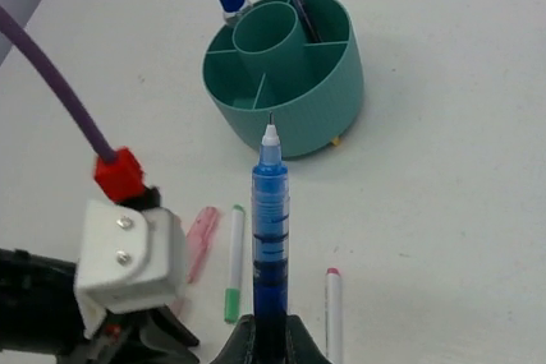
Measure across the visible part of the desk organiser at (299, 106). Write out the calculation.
Real size ≈ 15.3 cm
Opposite edges: (236, 133), (342, 5)
Size in pixels = sqrt((342 - 236)^2 + (133 - 5)^2) = 166 px
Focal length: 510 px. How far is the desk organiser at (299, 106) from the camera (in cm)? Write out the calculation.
Depth = focal length * real size / size in pixels = 510 * 15.3 / 166 = 47.0 cm
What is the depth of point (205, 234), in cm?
51.5
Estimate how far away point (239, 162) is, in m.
0.55
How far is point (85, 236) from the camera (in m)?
0.24
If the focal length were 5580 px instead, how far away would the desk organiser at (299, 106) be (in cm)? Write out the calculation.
Depth = focal length * real size / size in pixels = 5580 * 15.3 / 166 = 514.3 cm
